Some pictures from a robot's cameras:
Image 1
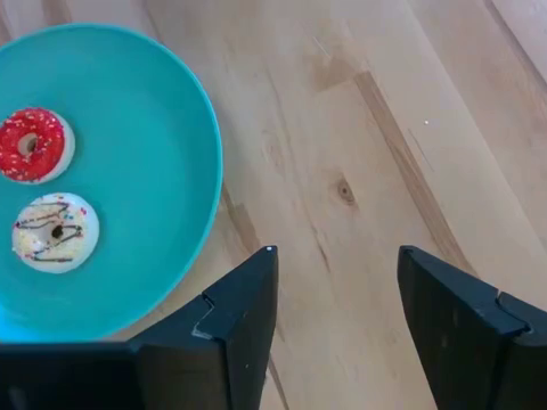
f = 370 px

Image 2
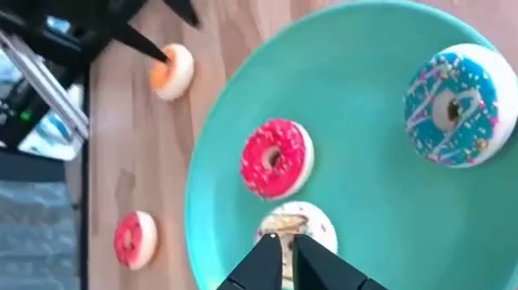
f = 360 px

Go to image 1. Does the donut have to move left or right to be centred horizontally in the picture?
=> right
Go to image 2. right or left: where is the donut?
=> right
